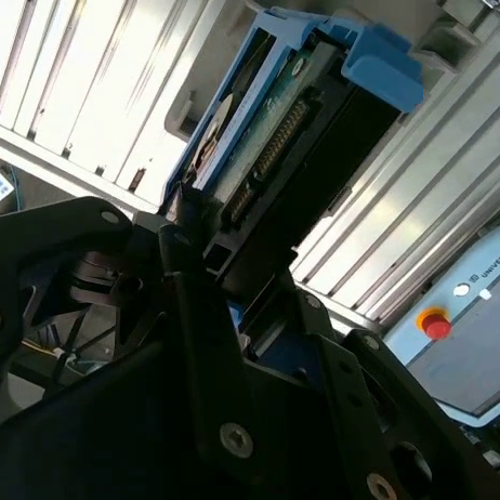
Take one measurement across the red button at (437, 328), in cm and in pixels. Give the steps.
Physical size ≈ 3.3 cm
Edge pixels: (426, 317), (446, 337)
Size in the image = sqrt((446 - 426)^2 + (337 - 317)^2) = 28 px
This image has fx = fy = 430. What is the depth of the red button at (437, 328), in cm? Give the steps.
Depth = focal length * physical size / size in the image = 430 * 3.3 / 28 = 50.7 cm
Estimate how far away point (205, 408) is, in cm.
6.7
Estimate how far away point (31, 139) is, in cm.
46.2
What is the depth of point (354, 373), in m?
0.095
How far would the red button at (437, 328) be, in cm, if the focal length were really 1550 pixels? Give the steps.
Depth = focal length * physical size / size in the image = 1550 * 3.3 / 28 = 182.7 cm
